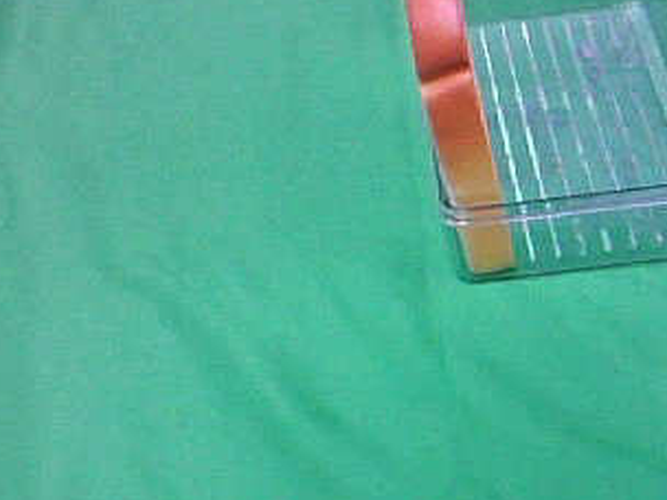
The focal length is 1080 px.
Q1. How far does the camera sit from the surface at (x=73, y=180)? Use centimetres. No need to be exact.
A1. 52 cm, roughly.

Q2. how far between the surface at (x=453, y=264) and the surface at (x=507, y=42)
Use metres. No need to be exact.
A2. Somewhere around 0.15 m.

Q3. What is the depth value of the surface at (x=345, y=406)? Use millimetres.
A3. The camera is 423 mm from the surface at (x=345, y=406).

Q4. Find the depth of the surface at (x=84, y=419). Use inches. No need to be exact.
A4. I'd estimate 17 in.

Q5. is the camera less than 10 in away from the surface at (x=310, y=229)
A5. No.

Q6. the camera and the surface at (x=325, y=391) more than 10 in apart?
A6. Yes.

